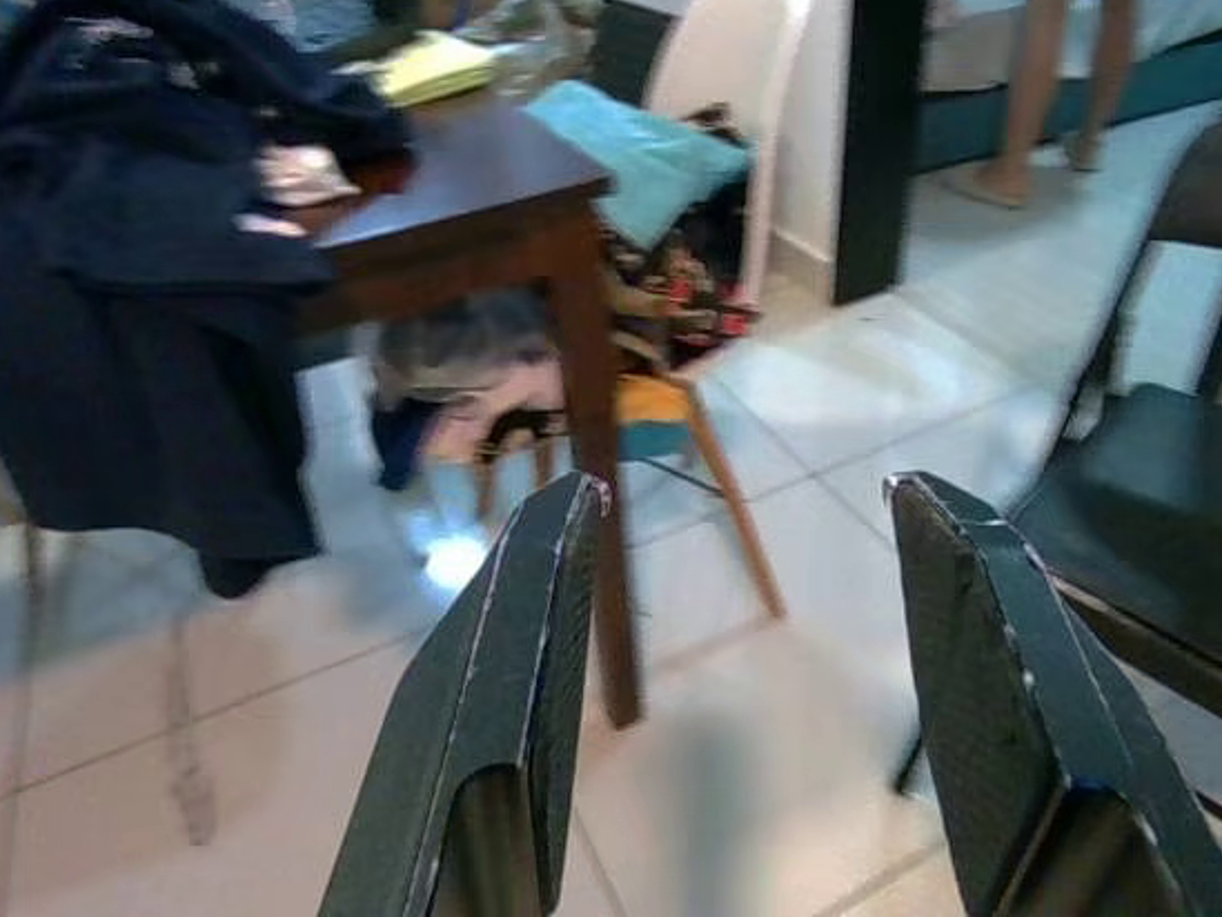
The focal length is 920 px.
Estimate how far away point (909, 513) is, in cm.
10.6
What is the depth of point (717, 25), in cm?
106.9
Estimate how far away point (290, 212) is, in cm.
68.9
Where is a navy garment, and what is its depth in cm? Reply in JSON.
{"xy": [136, 317], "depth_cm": 55.7}
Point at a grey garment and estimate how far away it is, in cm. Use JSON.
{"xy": [457, 350], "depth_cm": 95.9}
